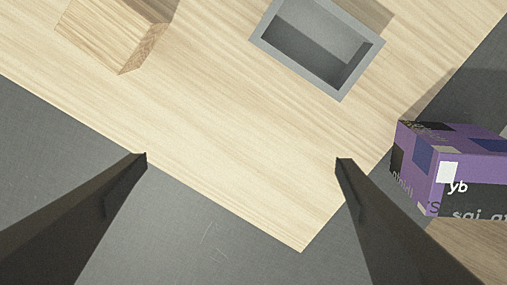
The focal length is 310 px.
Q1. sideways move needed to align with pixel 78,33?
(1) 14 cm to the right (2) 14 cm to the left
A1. 2

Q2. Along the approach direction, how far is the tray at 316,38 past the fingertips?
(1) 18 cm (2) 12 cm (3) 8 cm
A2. 1

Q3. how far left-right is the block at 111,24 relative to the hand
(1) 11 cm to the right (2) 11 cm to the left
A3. 2

